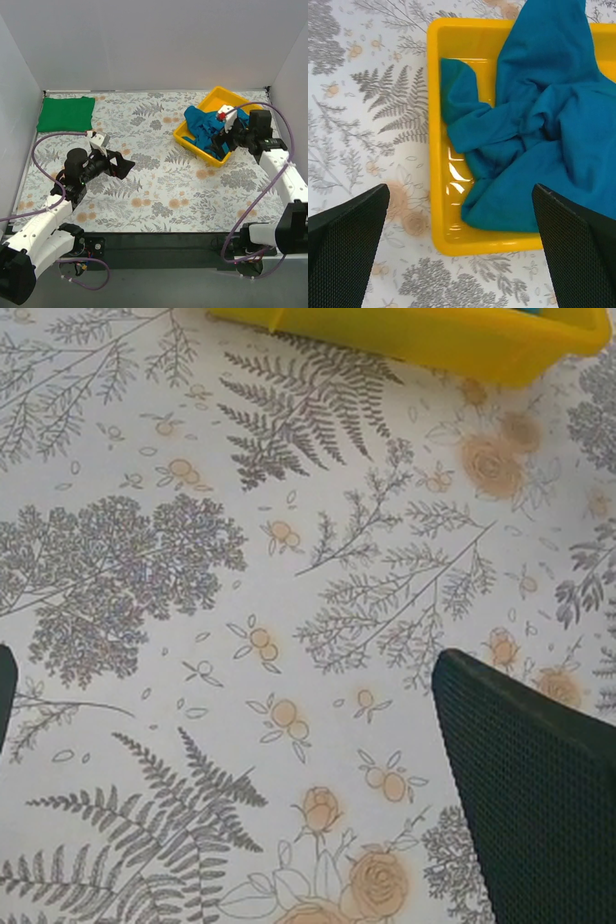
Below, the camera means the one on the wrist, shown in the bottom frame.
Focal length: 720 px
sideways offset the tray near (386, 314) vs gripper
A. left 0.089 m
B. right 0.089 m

B. right 0.089 m

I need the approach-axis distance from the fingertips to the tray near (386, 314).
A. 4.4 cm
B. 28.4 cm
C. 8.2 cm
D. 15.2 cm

B. 28.4 cm

